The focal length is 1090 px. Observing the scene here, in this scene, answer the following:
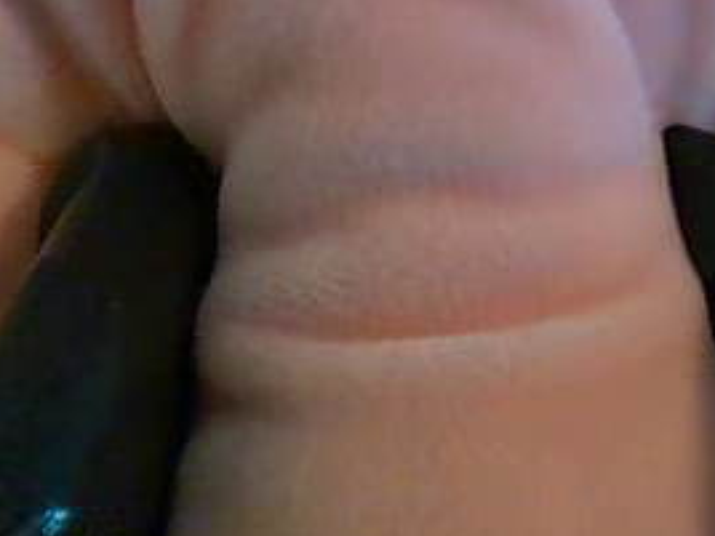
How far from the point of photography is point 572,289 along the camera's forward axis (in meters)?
0.073

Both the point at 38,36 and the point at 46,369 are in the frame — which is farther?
the point at 38,36

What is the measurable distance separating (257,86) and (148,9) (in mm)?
11

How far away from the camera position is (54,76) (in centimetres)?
9.0

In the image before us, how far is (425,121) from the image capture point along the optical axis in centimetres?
7.0

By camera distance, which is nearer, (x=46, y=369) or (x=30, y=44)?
(x=46, y=369)

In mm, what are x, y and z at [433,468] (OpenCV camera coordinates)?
(5, 12, 68)

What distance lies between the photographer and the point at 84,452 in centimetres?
6.3

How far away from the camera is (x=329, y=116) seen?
0.071 m

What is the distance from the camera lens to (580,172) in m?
0.074

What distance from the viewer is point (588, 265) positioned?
0.073 meters

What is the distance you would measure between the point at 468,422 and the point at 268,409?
1.3cm

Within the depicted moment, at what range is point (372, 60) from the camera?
71 millimetres

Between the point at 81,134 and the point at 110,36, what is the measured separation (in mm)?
11

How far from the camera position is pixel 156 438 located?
0.070 m

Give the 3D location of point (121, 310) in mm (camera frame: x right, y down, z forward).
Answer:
(-15, 3, 72)

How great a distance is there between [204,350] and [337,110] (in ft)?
0.063

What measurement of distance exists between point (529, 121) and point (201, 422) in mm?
30

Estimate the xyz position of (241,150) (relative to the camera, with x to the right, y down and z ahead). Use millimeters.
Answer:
(-8, -8, 77)
